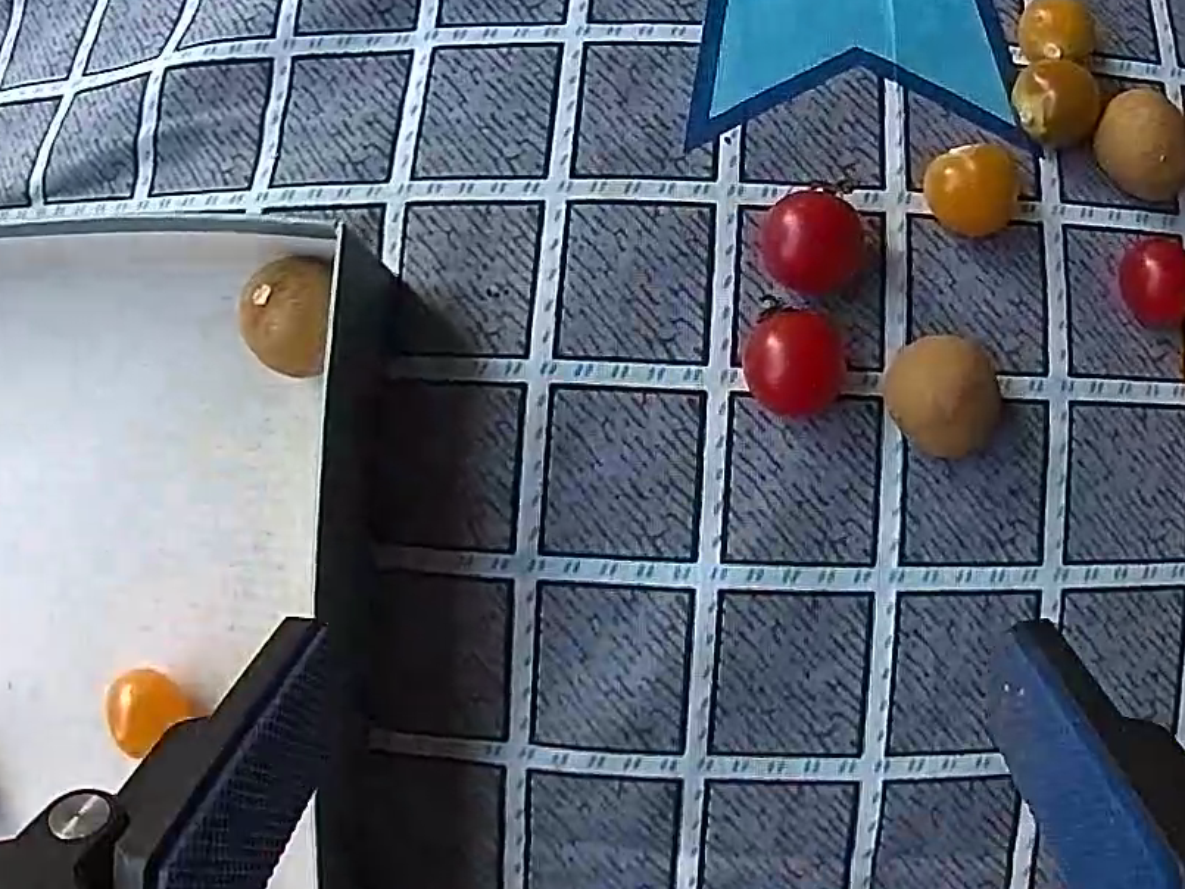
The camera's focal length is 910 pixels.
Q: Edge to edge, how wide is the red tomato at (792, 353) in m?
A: 0.021
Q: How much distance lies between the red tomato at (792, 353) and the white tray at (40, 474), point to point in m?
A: 0.195
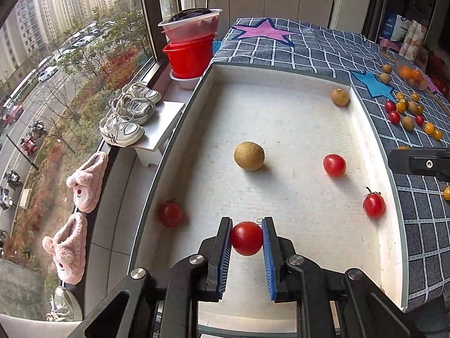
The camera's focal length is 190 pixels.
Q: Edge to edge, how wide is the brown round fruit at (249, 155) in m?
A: 0.026
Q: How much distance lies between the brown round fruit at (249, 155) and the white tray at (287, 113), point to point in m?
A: 0.104
